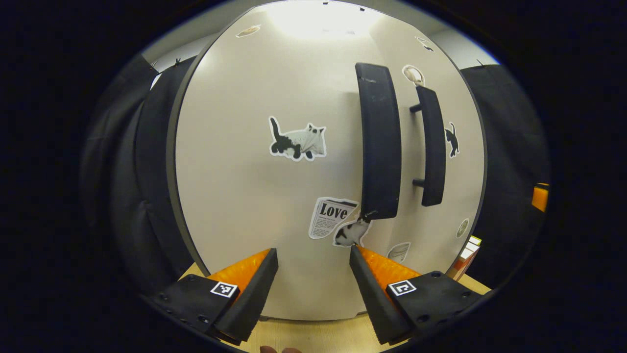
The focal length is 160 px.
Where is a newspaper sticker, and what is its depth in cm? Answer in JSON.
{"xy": [328, 216], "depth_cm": 15.5}
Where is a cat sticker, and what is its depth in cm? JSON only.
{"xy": [298, 140], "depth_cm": 14.4}
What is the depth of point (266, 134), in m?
0.14
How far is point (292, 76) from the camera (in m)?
0.13
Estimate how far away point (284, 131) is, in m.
0.14
